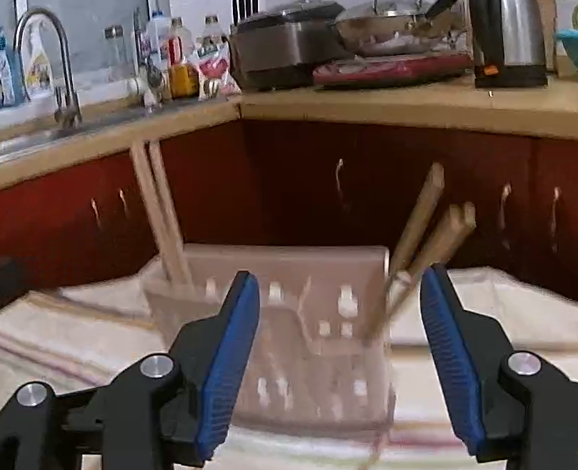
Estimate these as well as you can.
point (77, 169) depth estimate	0.83 m
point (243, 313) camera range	0.11 m
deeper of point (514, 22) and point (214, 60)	point (214, 60)
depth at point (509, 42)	0.65 m
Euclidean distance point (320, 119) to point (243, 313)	0.78 m
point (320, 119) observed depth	0.85 m
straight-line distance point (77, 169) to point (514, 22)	0.89 m
